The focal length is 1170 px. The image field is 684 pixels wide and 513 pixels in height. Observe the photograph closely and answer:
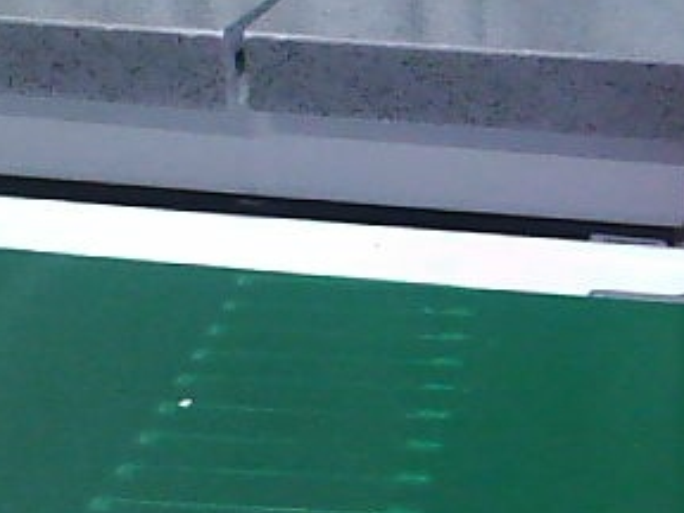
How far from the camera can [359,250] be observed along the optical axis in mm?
581

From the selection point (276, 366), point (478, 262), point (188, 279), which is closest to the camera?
point (276, 366)

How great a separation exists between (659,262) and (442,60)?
142 millimetres

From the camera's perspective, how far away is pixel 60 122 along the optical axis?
0.628m

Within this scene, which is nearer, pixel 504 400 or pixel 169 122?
pixel 504 400

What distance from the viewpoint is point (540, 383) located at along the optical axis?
0.336m

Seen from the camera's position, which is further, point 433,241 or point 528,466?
point 433,241

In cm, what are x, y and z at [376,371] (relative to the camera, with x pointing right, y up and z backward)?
(1.0, -3.4, -34.5)

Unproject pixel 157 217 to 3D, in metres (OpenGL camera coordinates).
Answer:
(-0.094, 0.019, -0.621)

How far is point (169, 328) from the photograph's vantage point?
372 millimetres

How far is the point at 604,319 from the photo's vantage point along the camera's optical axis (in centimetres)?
36.6

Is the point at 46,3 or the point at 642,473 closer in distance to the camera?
the point at 642,473

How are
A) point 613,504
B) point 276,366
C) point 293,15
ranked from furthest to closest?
1. point 293,15
2. point 276,366
3. point 613,504

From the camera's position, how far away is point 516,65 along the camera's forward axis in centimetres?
54.6

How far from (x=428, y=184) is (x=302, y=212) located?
0.230 feet

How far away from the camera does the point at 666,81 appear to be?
1.746 ft

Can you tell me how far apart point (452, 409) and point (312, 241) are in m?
0.274

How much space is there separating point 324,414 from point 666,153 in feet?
0.973

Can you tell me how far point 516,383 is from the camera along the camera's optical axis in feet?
1.103

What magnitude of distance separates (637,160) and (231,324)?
273mm

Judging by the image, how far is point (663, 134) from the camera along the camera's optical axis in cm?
54.4

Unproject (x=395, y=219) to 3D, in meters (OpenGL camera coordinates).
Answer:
(0.028, 0.019, -0.616)

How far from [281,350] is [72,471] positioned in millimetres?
76
